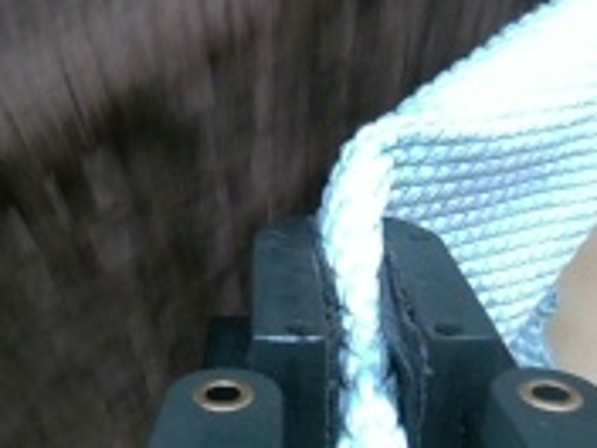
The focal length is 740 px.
Q1. Of the two, point (551, 89) and point (412, 422), which is closest to the camera?
A1. Point (412, 422)

Q2. Of the two, point (368, 398) and the pale blue cloth @ (507, 144), which is closest to the camera?
A2. Point (368, 398)

Q3. Of the two, point (483, 354) and point (195, 252), which is closest to the camera?
A3. Point (483, 354)

Q4. What's the distance to point (425, 103) from the camera position? (in cm)
A4. 12.5 cm

Q5. Check whether the distance from the camera to point (405, 32) is below 5 cm.
A5. No

